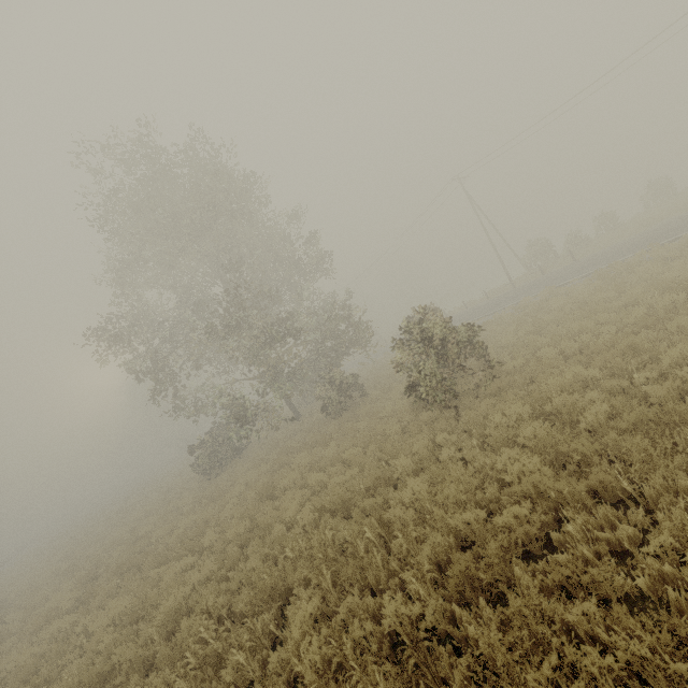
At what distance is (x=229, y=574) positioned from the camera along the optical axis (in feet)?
26.7

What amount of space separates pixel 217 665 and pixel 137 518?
19.3 m

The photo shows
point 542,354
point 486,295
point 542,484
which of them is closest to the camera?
point 542,484

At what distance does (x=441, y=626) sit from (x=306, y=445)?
36.0ft

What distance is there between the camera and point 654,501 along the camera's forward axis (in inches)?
169

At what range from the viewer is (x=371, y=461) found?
10289 millimetres

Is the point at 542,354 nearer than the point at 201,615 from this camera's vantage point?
No

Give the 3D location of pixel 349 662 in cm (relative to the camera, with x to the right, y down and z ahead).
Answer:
(6, 349, 377)

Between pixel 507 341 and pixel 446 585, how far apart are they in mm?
10996

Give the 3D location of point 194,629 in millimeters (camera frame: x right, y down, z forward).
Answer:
(-2687, 5114, 6164)

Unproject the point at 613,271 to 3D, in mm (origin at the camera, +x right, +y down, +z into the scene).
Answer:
(13100, -3530, 16734)

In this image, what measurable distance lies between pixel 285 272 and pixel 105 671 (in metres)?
20.5

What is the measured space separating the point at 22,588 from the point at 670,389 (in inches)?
1133

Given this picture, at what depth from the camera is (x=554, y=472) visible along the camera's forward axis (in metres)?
5.13

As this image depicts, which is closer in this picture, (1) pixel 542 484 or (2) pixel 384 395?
(1) pixel 542 484

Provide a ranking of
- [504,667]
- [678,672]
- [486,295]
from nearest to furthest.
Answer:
1. [678,672]
2. [504,667]
3. [486,295]

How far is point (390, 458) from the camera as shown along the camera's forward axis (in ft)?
31.1

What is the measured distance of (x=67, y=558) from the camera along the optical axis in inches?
791

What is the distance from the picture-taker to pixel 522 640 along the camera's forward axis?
3363mm

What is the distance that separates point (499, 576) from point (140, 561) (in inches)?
504

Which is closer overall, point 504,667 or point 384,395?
point 504,667

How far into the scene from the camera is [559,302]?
586 inches

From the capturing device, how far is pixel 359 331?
844 inches
